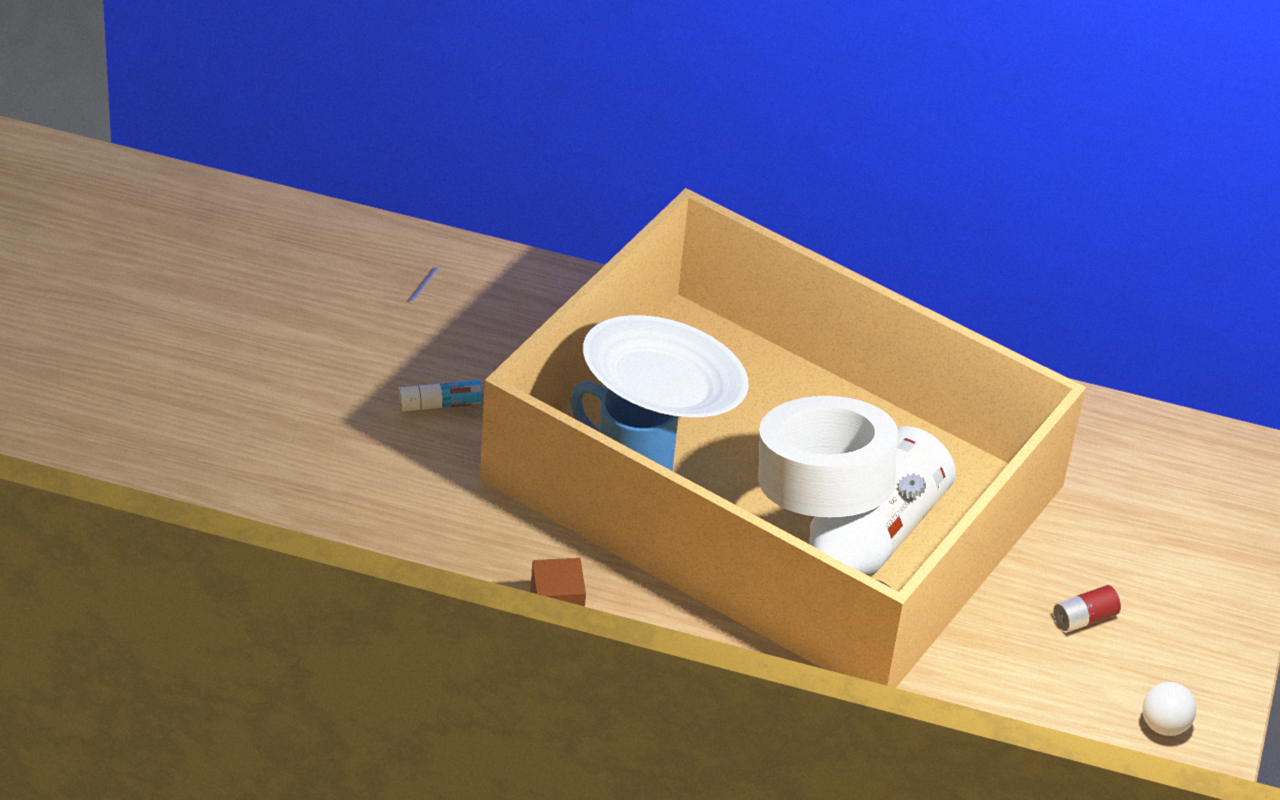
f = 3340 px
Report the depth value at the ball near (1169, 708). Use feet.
8.7
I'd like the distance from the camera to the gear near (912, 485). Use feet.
9.0
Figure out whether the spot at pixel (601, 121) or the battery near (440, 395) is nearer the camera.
battery near (440, 395)
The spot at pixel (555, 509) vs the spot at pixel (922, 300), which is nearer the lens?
spot at pixel (555, 509)
